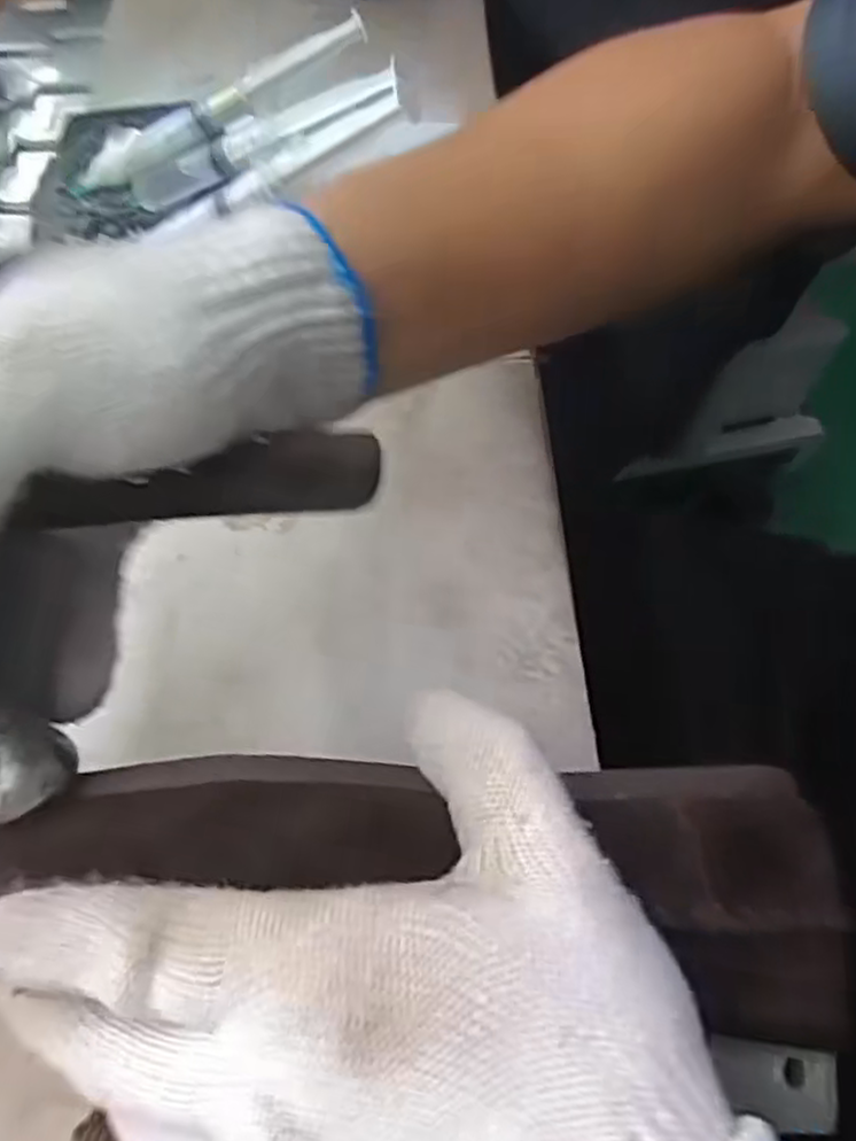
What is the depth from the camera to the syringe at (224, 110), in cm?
38.9
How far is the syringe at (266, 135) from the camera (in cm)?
35.6
